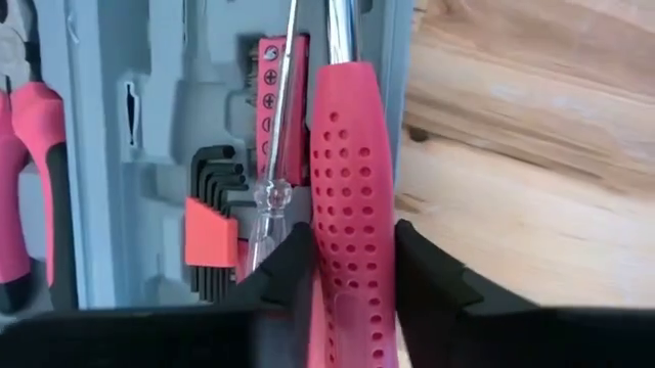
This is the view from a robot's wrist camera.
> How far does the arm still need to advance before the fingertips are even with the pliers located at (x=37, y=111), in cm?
Approximately 3.8 centimetres.
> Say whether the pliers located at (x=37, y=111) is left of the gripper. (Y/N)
Y.
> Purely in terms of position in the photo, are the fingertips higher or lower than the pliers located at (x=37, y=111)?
Lower.
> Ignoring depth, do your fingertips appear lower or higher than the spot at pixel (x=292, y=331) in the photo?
Higher.
